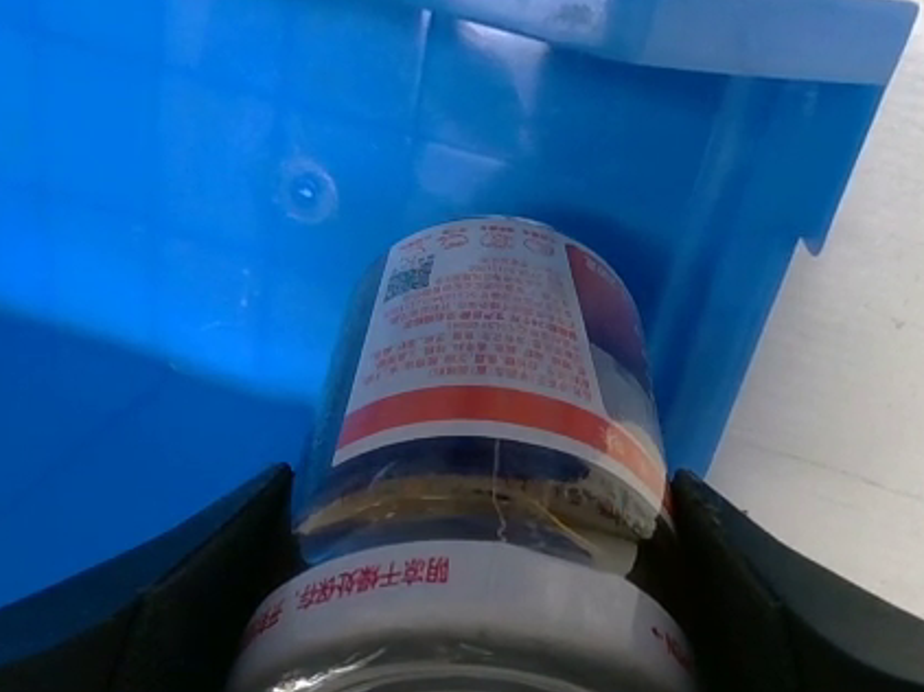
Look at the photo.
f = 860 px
Which way is the blue bin at <141, 90>, left or right of the gripper jaws? Use a full sentence. Answer: The blue bin at <141, 90> lies to the gripper's left.
After going 0.05 m forward, am I still short of the blue bin at <141, 90>? Answer: yes
